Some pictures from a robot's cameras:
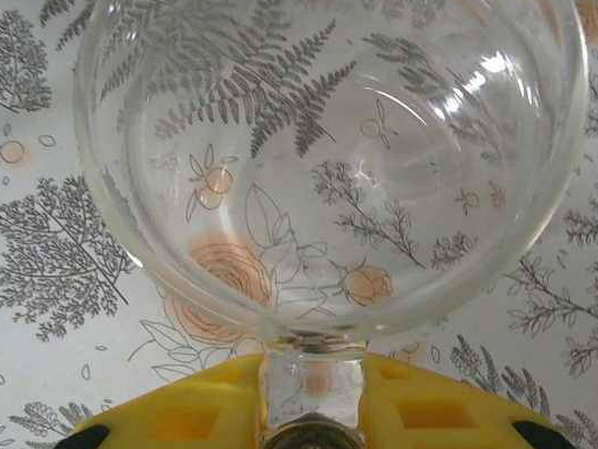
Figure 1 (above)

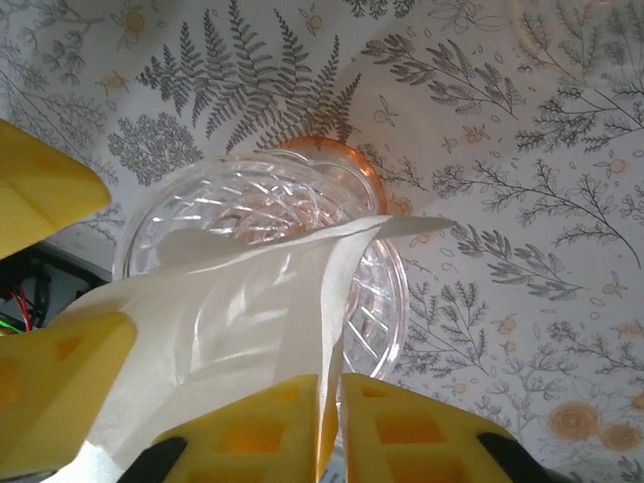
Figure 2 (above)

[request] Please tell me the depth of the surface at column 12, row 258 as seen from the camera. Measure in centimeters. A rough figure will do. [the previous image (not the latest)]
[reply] It's 17 cm away.
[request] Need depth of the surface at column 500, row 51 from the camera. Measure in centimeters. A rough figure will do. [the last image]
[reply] Somewhere near 25 cm.
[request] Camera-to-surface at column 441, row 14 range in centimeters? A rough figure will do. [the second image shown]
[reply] I'd estimate 24 cm.
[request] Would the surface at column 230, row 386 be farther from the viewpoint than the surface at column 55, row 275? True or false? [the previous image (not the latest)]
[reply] False
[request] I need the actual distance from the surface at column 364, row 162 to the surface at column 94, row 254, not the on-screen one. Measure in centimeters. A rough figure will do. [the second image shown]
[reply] Straight line: 24 cm.
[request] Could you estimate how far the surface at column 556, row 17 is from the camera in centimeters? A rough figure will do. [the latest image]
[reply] Close to 24 cm.
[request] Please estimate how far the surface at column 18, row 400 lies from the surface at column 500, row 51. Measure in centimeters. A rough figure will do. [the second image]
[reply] Estimated: 28 cm.
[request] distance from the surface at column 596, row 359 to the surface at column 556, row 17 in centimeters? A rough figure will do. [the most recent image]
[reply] Best guess: 25 cm.
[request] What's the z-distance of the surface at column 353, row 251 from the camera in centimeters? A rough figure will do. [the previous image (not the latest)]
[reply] Close to 18 cm.
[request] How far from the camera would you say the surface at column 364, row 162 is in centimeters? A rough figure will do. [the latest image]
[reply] Estimated at 28 cm.
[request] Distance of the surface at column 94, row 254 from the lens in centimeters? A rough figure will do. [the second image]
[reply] It's 33 cm away.
